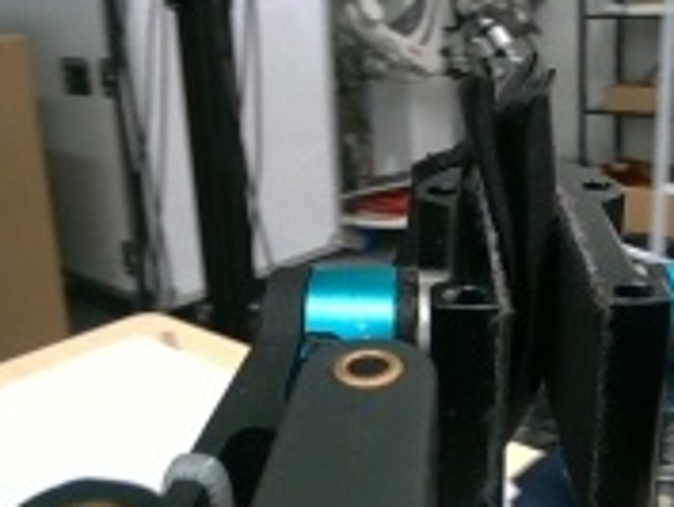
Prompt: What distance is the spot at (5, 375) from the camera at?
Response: 79.1 cm

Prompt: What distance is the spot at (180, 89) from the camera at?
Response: 162.7 cm

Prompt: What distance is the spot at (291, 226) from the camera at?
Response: 269.3 cm

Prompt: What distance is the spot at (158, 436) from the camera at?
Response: 63.0 cm

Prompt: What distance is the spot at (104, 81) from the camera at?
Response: 229.7 cm

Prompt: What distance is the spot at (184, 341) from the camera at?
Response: 83.3 cm

